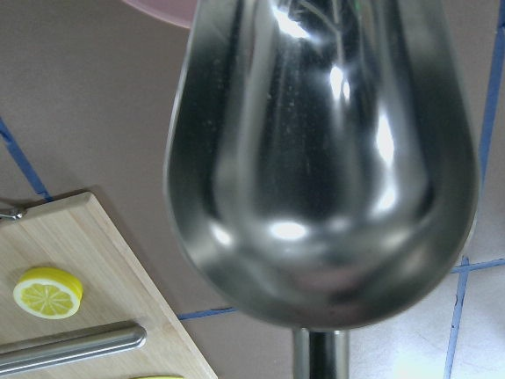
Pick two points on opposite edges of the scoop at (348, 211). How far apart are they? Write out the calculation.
Actual span ≈ 9.5 cm
Endpoints: (171, 211), (474, 211)
Span in pixels = 474 - 171 = 303 px
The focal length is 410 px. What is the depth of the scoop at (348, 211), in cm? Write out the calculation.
Depth = focal length · actual span / span in pixels = 410 · 9.5 / 303 = 12.9 cm
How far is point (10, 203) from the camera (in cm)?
36.0
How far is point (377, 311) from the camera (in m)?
0.113
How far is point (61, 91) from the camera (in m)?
0.305
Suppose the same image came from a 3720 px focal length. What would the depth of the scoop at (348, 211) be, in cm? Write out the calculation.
Depth = focal length · actual span / span in pixels = 3720 · 9.5 / 303 = 116.6 cm
